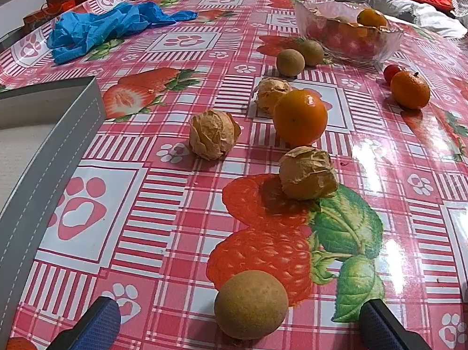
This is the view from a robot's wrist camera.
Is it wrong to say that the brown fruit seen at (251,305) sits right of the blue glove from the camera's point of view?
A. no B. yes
A. no
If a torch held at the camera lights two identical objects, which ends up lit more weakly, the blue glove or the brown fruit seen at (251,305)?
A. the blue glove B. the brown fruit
A. the blue glove
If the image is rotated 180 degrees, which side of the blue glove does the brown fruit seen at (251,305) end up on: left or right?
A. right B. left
B. left
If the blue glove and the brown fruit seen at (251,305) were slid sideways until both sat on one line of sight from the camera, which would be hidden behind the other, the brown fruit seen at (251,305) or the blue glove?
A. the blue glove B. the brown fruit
A. the blue glove
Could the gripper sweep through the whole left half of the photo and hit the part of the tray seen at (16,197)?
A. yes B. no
A. yes
